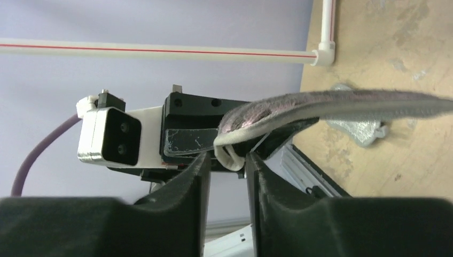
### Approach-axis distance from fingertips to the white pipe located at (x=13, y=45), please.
0.240 meters

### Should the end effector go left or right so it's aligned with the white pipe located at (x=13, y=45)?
Left

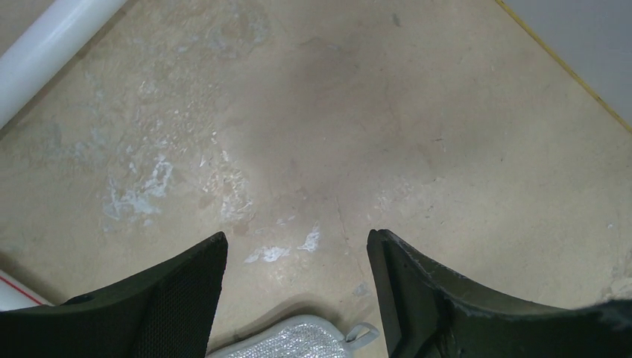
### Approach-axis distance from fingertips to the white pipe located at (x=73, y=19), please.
0.133 meters

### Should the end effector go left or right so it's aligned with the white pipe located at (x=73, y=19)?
Left

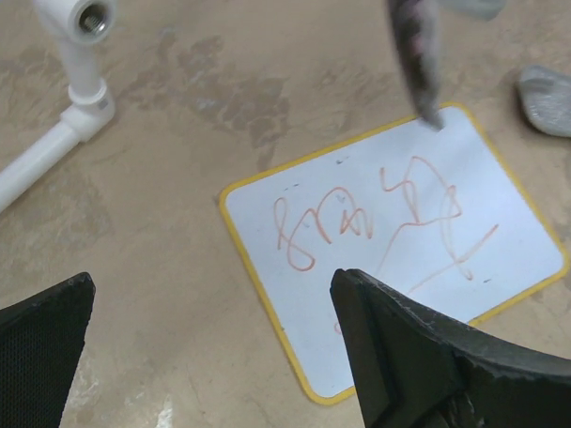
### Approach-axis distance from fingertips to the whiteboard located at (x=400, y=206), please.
0.187 meters

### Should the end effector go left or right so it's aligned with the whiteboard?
Right

